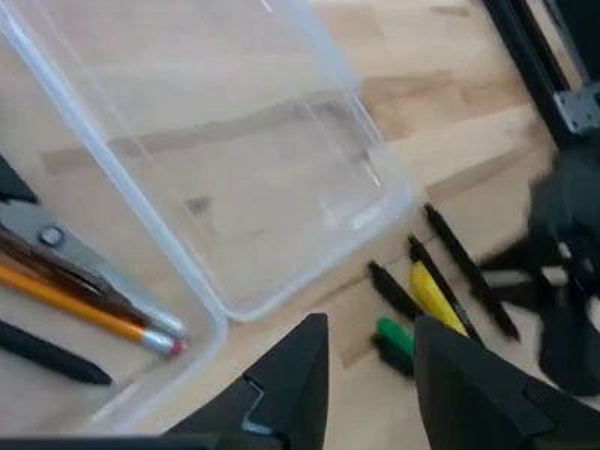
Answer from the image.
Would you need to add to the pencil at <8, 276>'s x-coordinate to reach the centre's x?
Yes
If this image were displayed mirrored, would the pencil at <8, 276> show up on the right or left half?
Right
